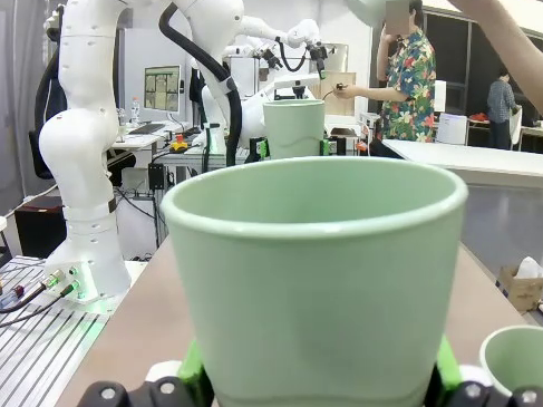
Q1. Compute the depth of pixel (422, 175) in camera coordinates. Reply in plain English.
A1. About 0.1 meters.

Q2. Depth to pixel (122, 164), please. Reply in plain English.
A2. That's 2.5 meters.

Q3. Pixel (521, 160) is how far from the camera? Reply in plain English.
A3. Roughly 1.9 meters from the viewpoint.

Q4. i need the depth for pixel (258, 5)
Reply in plain English.
A4. Depth: 5.3 meters.

Q5. Is pixel (3, 77) nearer to the camera than pixel (252, 232), or the other way round? Reply in plain English.
A5. That would be pixel (252, 232).

